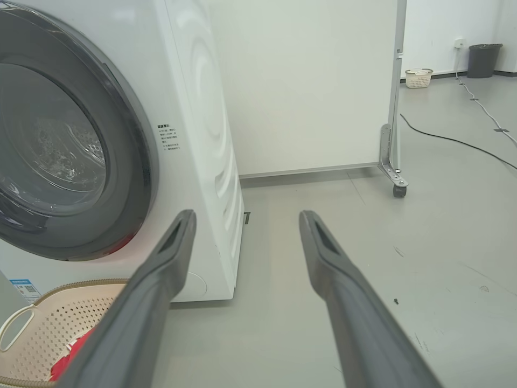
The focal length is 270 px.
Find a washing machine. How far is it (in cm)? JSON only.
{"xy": [61, 116], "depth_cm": 46.1}
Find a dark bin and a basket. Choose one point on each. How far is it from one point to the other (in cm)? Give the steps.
Dark bin: pixel (482, 52), depth ≈ 203.1 cm
Basket: pixel (68, 310), depth ≈ 60.4 cm
Gap in the image plane ≈ 272.7 cm
Depth gap = 203.1 - 60.4 = 142.7 cm
Total distance = sqrt(gap in the image plane^2 + depth gap^2) = sqrt(272.7^2 + 142.7^2) = 307.8 cm
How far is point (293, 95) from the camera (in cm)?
90.6
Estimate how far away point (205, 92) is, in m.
0.547
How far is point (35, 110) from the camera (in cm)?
46.5
